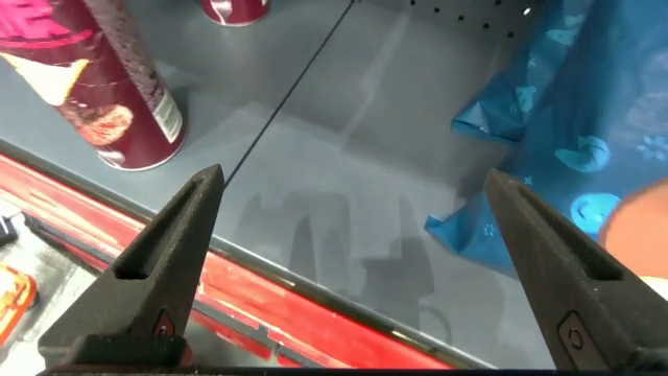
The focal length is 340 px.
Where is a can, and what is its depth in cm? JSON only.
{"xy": [73, 48], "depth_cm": 16.4}
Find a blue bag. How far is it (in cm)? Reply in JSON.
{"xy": [493, 118], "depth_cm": 27.5}
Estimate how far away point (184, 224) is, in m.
0.090
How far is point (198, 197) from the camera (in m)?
0.100
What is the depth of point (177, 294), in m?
0.086
